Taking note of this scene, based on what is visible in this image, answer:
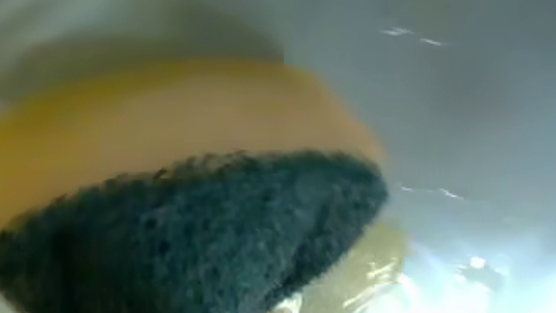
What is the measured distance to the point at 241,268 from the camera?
75 mm

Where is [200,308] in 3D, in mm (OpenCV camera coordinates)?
(-11, 21, 73)

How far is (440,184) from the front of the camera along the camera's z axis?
11.3 cm

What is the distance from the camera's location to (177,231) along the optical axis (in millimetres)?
71

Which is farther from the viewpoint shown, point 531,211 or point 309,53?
point 531,211

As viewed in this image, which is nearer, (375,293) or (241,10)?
(241,10)

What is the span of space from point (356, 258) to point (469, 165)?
2.9cm

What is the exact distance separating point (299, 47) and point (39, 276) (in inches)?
2.24

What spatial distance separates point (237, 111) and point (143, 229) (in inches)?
1.06

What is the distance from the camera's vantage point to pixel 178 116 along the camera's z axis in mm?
84

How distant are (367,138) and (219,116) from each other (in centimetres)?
3.1

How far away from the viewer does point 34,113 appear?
0.08 m

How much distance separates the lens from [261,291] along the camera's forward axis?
0.08 metres

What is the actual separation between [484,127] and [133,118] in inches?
2.70

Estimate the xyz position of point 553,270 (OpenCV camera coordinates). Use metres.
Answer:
(0.059, 0.025, 0.129)

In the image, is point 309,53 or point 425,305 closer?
point 309,53

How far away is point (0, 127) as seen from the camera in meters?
0.08

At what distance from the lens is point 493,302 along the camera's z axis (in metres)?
0.13

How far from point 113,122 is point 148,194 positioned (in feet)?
0.06

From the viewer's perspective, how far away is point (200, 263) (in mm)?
72

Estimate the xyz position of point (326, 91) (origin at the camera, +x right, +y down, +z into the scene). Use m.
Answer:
(0.008, -0.012, 0.100)
